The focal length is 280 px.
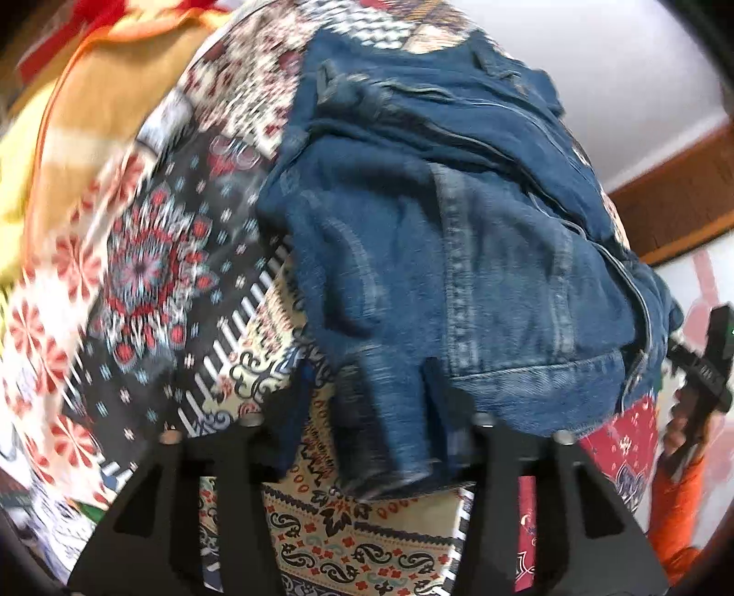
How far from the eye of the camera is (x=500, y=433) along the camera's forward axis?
0.068 meters

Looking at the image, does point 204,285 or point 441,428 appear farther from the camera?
point 204,285

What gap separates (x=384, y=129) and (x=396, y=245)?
107mm

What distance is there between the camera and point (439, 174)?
13.7 centimetres

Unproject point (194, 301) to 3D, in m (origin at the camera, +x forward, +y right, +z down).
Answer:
(0.136, -0.097, 0.004)

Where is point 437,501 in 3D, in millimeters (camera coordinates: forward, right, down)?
(93, 30, 87)

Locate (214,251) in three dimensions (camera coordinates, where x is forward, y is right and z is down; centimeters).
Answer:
(15.2, -9.3, -2.7)

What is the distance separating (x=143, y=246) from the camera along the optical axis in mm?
123

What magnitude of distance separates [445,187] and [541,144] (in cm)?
20.3

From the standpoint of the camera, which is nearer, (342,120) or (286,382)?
(286,382)

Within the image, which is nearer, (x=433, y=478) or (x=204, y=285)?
(x=433, y=478)

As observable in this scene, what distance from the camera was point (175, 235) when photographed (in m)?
0.136

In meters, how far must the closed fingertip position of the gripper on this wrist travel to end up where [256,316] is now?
0.065

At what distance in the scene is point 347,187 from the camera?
15.1 centimetres

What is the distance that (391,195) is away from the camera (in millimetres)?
144

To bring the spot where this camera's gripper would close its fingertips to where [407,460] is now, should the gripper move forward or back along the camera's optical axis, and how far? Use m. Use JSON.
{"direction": "back", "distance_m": 0.056}

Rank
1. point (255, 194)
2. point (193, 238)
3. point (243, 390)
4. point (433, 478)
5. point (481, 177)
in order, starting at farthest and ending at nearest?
1. point (481, 177)
2. point (255, 194)
3. point (193, 238)
4. point (243, 390)
5. point (433, 478)

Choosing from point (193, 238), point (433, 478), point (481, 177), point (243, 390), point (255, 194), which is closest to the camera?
point (433, 478)

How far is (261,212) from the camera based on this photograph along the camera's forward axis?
168 mm

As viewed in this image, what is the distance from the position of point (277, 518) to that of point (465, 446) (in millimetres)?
87

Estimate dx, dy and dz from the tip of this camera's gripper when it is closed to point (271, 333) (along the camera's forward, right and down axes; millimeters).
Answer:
(11, -50, -15)

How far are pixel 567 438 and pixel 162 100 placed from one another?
0.274 metres

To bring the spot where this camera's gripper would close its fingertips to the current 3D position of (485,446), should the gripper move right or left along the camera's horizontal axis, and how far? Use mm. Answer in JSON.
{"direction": "right", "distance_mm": 33}

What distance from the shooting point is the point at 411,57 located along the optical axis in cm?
24.0

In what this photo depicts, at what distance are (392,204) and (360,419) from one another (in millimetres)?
106

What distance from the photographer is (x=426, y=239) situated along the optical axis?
0.132m

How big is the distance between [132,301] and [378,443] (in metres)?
0.144
